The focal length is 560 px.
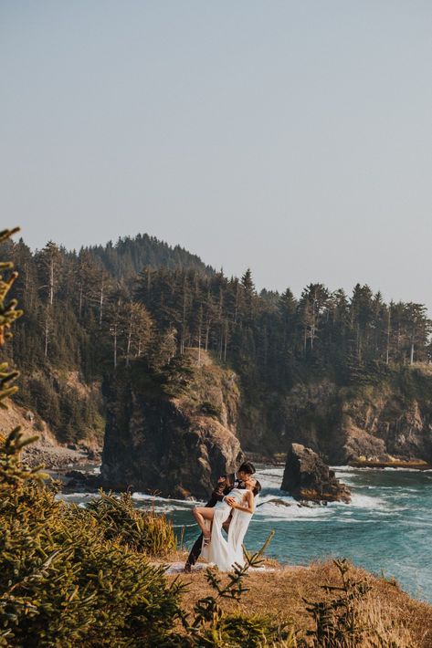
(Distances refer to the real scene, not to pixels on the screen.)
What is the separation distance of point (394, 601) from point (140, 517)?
21.7 ft

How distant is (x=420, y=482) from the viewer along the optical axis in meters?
73.9

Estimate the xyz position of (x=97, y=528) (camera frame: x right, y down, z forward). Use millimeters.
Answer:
(-2553, 4409, 12125)

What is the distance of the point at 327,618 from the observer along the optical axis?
23.6ft

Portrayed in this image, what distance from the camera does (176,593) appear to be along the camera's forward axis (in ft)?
22.9

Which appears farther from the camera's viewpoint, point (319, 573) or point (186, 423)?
point (186, 423)

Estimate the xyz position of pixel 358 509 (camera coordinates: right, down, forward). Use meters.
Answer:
(14.40, 18.78, 56.97)

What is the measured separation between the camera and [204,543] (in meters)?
11.7

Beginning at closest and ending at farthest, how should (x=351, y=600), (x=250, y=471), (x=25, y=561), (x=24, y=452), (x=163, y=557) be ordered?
(x=25, y=561)
(x=351, y=600)
(x=250, y=471)
(x=163, y=557)
(x=24, y=452)

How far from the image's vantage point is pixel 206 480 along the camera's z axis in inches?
2489

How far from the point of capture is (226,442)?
65188mm

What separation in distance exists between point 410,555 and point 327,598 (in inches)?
1317

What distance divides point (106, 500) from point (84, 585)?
837 centimetres

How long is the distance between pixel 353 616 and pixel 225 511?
4.38 m

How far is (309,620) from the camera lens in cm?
909

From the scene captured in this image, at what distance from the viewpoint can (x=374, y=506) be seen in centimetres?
5831

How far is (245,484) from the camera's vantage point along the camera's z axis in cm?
1154

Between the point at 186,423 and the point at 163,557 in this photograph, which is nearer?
the point at 163,557

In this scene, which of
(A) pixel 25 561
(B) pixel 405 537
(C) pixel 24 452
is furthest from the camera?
(C) pixel 24 452

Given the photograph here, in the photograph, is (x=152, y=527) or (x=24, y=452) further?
(x=24, y=452)

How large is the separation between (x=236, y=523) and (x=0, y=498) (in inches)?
211

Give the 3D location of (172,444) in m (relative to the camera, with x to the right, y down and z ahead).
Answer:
(-5.21, 14.29, 67.06)

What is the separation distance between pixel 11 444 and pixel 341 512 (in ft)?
184
